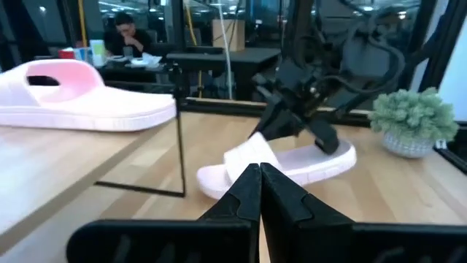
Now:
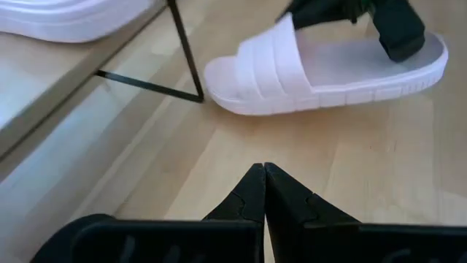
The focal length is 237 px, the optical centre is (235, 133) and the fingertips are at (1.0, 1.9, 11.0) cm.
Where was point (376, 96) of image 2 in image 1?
[326, 173]
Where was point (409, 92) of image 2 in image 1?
[343, 170]
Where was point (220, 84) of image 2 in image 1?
[209, 180]
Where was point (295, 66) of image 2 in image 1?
[272, 159]
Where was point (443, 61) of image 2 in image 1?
[353, 150]
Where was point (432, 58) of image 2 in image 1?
[346, 150]
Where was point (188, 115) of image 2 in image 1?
[174, 206]
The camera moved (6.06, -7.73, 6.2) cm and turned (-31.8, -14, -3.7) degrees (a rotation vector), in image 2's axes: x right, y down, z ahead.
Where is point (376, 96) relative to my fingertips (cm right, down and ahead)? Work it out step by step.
Match in image 1: (326, 173)
Lens distortion: small
Without the rotation = (326, 173) rotated by (31.8, 14, 3.7) degrees = (412, 41)
Parallax in y = 41 - 96 = -55 px
Pixels from centre = 41 - 133 = -92 px
Depth = (focal length · move down - pixels from centre · move ahead) / parallax = (237 · (-7.73) - (-92) · 6.2) / (-55) = (-1832.01 - (-570.4)) / (-55) = -1261.61 / (-55) = 22.9 cm
Right of the camera ≈ 13.8 cm
Down from the camera ≈ -3.7 cm
From the fingertips = (right, down, depth) - fingertips = (13.8, -3.7, 22.9) - (1.0, 1.9, 11.0) = (12.8, -5.6, 11.9) cm
Would closing now pinch that exact spot? no
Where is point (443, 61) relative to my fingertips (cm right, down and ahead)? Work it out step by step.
Match in image 1: (353, 150)
Lens distortion: small
Without the rotation = (353, 150) rotated by (31.8, 14, 3.7) degrees = (464, 10)
Parallax in y = 10 - 61 = -51 px
Pixels from centre = 10 - 133 = -123 px
Depth = (focal length · move down - pixels from centre · move ahead) / parallax = (237 · (-7.73) - (-123) · 6.2) / (-51) = (-1832.01 - (-762.6)) / (-51) = -1069.41 / (-51) = 21.0 cm
Right of the camera ≈ 18.7 cm
Down from the camera ≈ -6.5 cm
From the fingertips = (right, down, depth) - fingertips = (18.7, -6.5, 21.0) - (1.0, 1.9, 11.0) = (17.7, -8.4, 10.0) cm
Would closing now pinch that exact spot? no
